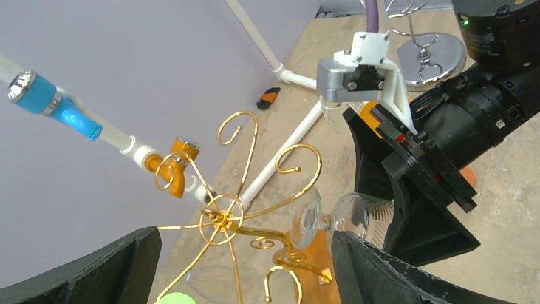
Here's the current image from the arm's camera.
Going 0.2 meters along the direction the fingers point: short of the orange tap still? Return a boolean. true
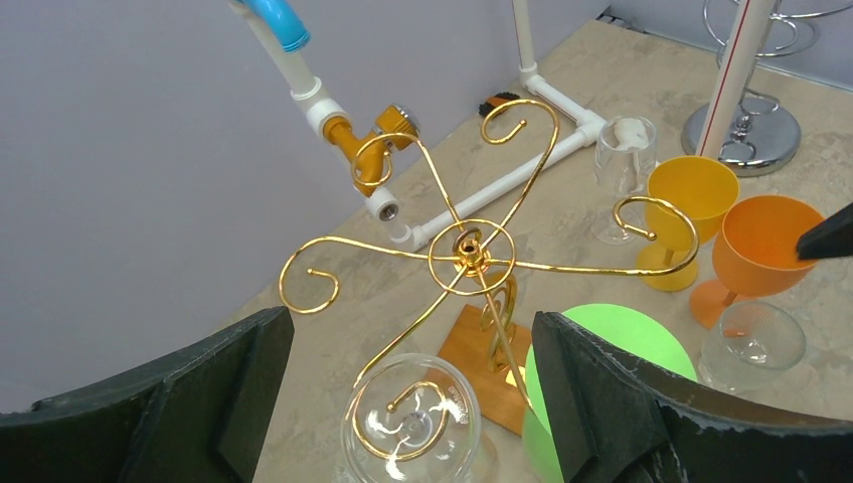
Going 0.04 meters along the direction the fingers point: short of the gold rack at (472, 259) still? Return a boolean. true
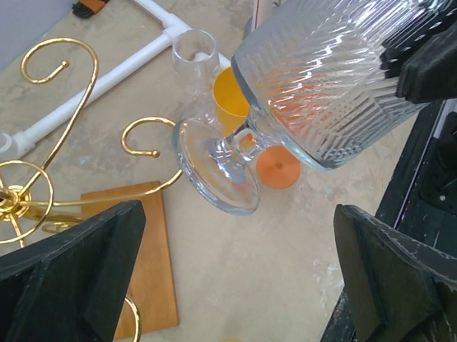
Going 0.02 meters along the direction the fingers point: short of the gold rack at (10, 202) still? Return a boolean. true
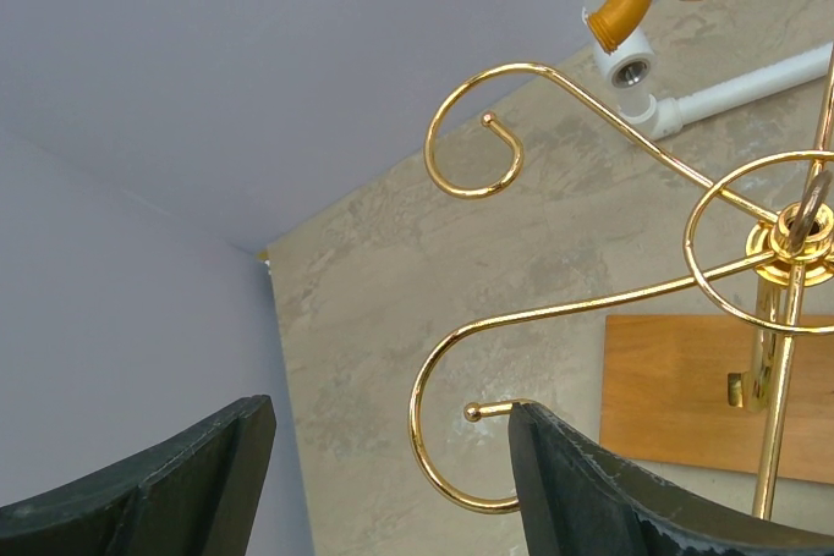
Going 0.04 meters along the direction the fingers point: short of the gold rack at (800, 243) still? Return a boolean. false
